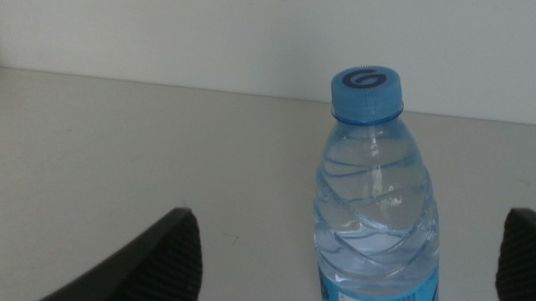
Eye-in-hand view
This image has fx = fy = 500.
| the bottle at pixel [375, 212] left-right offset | right 0.018m |
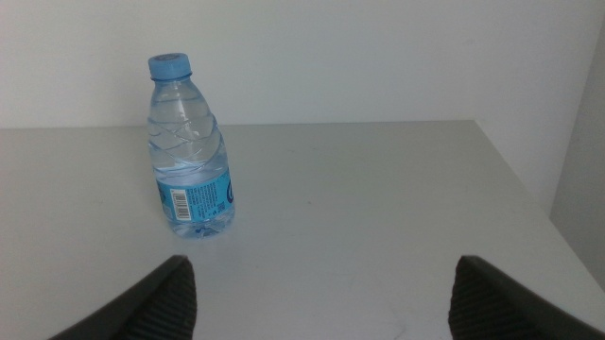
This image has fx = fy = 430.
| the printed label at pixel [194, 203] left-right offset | left 0.104m |
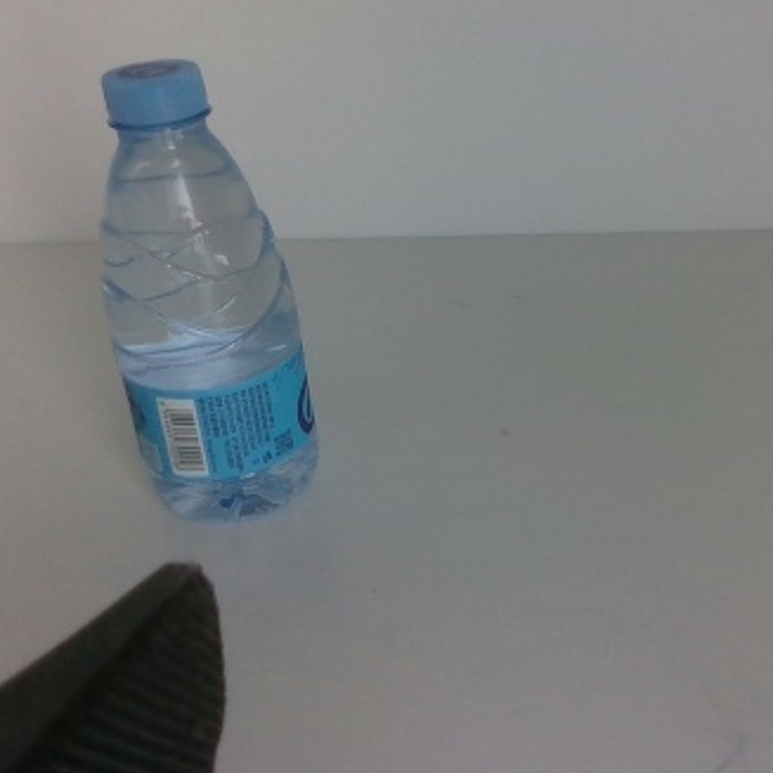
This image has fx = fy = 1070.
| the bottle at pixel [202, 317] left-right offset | left 0.105m |
